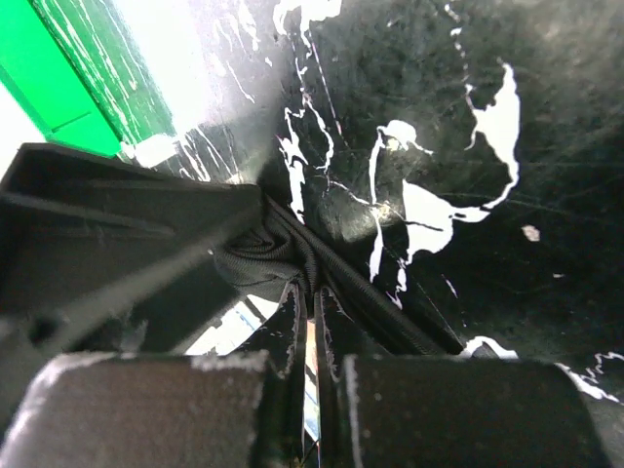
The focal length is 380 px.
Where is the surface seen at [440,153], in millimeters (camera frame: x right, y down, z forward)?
(22, -15, 66)

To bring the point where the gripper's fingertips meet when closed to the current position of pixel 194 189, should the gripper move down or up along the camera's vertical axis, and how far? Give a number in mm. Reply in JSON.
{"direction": "up", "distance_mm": 37}

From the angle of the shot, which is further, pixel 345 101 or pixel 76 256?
pixel 76 256

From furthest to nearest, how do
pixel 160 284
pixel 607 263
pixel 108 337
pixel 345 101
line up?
1. pixel 108 337
2. pixel 160 284
3. pixel 345 101
4. pixel 607 263

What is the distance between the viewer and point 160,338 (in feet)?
0.54

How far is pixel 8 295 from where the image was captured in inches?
4.24

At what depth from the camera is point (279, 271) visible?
13.8 centimetres

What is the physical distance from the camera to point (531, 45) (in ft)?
0.15

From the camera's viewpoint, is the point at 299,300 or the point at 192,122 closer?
the point at 299,300

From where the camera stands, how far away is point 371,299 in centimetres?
11.7

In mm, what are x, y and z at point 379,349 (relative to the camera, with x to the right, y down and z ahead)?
(14, 24, 83)

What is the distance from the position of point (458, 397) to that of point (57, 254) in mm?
126

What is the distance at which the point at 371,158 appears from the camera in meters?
0.08

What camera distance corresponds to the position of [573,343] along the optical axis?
6.8cm

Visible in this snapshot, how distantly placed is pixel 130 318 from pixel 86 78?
29.7 cm

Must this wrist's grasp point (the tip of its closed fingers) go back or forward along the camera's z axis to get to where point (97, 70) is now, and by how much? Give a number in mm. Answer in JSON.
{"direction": "forward", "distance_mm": 135}

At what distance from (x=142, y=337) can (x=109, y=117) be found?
1.013ft

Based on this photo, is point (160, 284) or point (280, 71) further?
point (160, 284)

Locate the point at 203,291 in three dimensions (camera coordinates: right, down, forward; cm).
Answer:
(-5.1, 2.4, 17.2)

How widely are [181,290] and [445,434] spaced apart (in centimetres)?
15.8

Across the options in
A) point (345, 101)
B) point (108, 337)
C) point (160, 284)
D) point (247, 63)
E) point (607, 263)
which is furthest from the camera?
point (108, 337)

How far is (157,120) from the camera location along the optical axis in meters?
0.22

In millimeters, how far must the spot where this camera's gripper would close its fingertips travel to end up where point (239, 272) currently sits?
29

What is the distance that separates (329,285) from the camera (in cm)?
13.7

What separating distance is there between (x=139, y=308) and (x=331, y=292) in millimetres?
92

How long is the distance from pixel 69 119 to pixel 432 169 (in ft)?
1.42

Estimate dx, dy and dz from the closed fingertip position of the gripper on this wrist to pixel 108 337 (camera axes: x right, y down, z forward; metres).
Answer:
(-0.085, 0.022, 0.009)
